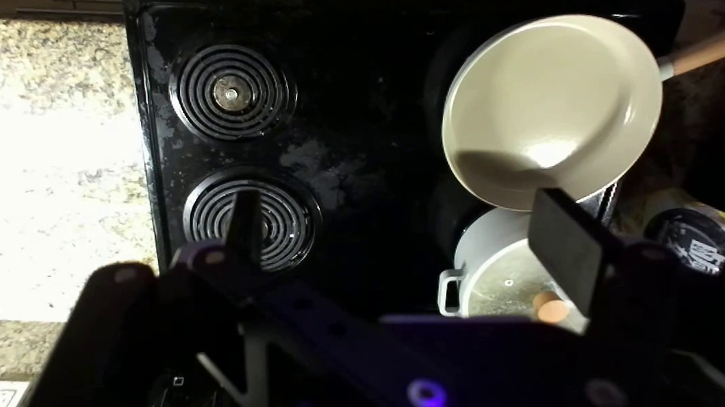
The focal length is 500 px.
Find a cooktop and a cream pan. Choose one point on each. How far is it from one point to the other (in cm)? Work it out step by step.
Cooktop: at (371, 113), depth ≈ 76.6 cm
Cream pan: at (553, 113), depth ≈ 74.4 cm
Gap across the image ≈ 26.6 cm
Depth gap = 76.6 - 74.4 = 2.2 cm
Distance = sqrt(gap across the image^2 + depth gap^2) = sqrt(26.6^2 + 2.2^2) = 26.7 cm
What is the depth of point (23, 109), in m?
0.796
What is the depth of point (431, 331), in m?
0.096
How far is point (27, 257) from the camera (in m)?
0.919
